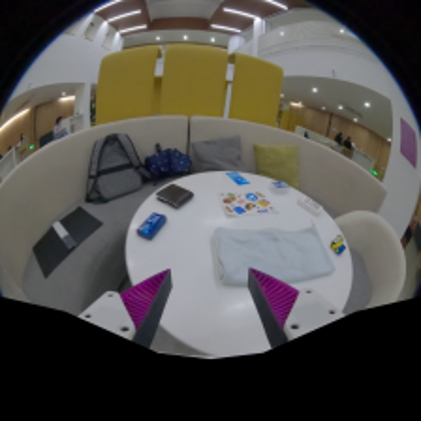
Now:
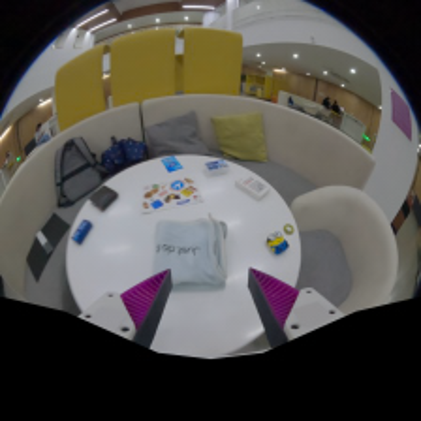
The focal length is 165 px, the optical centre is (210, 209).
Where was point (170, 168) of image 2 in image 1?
[238, 181]
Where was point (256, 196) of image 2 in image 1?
[315, 213]
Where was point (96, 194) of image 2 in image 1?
[165, 190]
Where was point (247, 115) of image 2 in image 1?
[286, 147]
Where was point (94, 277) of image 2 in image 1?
[181, 276]
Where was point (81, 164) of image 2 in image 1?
[123, 163]
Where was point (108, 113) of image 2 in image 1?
[155, 119]
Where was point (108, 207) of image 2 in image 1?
[182, 205]
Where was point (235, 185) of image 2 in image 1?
[297, 202]
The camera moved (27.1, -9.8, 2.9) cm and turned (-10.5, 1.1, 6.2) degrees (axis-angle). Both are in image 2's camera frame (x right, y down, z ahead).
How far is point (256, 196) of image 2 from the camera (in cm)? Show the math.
In image 1: (315, 213)
Lens distortion: too large to triangulate
Depth by eye ≈ 57.4 cm
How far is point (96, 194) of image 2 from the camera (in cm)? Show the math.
In image 1: (165, 190)
Lens distortion: too large to triangulate
Depth by eye ≈ 54.7 cm
